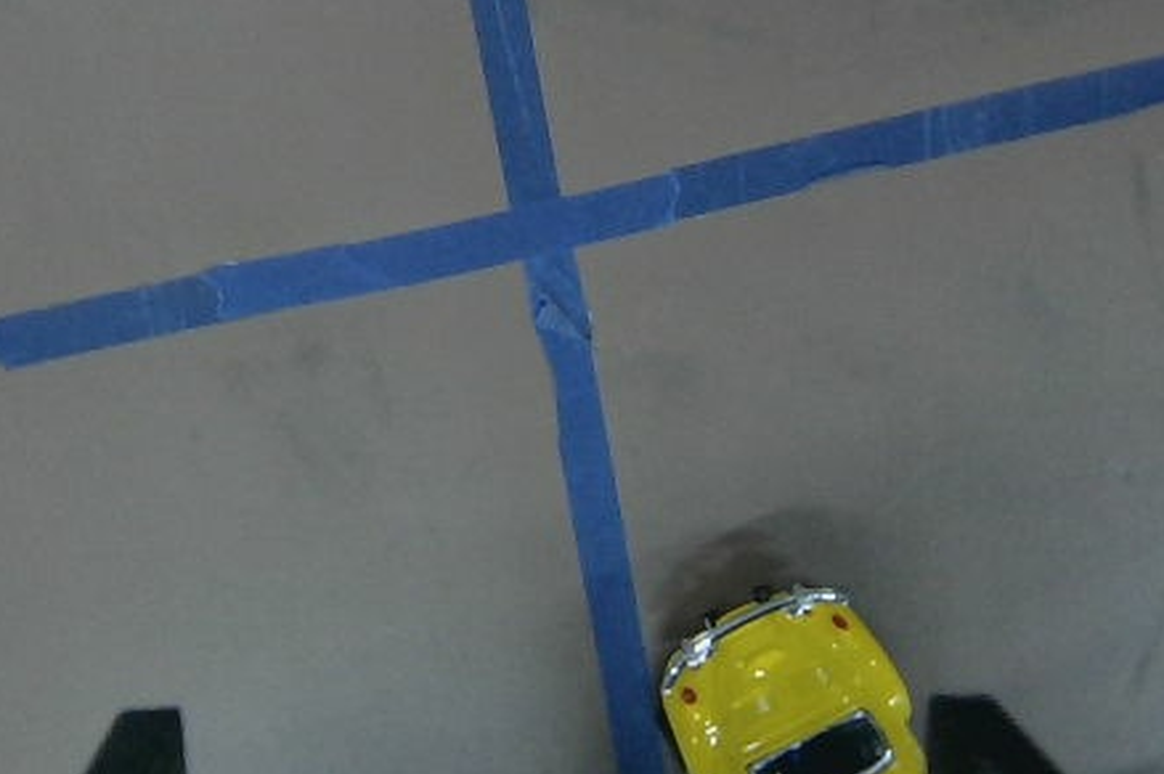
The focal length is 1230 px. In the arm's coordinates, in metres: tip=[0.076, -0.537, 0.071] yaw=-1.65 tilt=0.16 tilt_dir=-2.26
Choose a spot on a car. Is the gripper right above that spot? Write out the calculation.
Car: pixel (783, 695)
Where the gripper would land: (456, 489)
Offset right in the picture ≈ 0.059 m
Offset up in the picture ≈ -0.035 m
Picture right, in the arm's axes = (cos(yaw), sin(yaw)) = (cos(-1.65), sin(-1.65)) = (-0.079, -0.997)
Picture up, in the arm's axes = (-sin(yaw), cos(yaw)) = (0.997, -0.079)
Move = offset right * picture right + offset up * picture up = 0.059 * (-0.079, -0.997) + (-0.035) * (0.997, -0.079) = (-0.040, -0.056) m
New position = tip + move = (0.076, -0.537) + (-0.040, -0.056) = (0.036, -0.593) m
Length of the move = sqrt((-0.040)^2 + (-0.056)^2) = 0.069 m
Lined up (within 0.02 m)? 0.069 >= 0.02, so no
